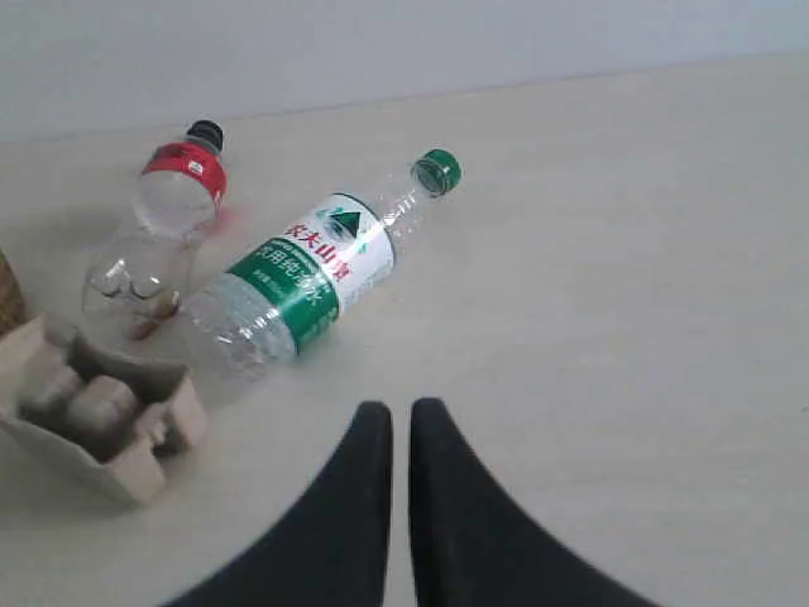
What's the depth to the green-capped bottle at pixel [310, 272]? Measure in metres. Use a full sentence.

From the lens, the green-capped bottle at pixel [310, 272] is about 0.355 metres away.

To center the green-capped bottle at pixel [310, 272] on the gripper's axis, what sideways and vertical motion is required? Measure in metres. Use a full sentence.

Aligning the claw with the green-capped bottle at pixel [310, 272] in gripper coordinates takes 0.050 metres left and 0.049 metres down.

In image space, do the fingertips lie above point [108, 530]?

Yes.

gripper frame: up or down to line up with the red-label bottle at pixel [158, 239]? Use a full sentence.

In gripper coordinates, pointing straight at the red-label bottle at pixel [158, 239] requires the gripper to move down.

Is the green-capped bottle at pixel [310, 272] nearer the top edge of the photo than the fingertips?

Yes.

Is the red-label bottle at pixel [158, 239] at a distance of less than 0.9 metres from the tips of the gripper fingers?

Yes

